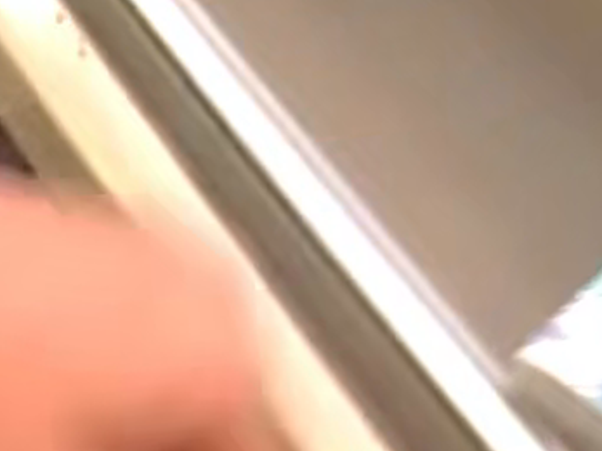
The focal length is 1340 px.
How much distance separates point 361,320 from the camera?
426mm

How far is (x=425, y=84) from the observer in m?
0.55

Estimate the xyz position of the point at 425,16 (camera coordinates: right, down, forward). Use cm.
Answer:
(5.3, -8.8, 56.2)

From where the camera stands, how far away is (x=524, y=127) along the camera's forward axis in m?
0.52

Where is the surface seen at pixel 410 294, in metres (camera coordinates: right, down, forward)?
(0.034, 0.021, 0.416)

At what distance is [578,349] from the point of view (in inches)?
14.53

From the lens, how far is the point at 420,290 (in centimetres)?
41.6

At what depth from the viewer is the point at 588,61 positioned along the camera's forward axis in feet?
1.71

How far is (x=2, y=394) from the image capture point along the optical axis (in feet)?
0.82

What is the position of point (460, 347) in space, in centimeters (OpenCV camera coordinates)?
(4.9, 3.7, 40.4)

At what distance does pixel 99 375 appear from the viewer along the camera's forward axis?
254 millimetres

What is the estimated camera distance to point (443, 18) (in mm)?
558
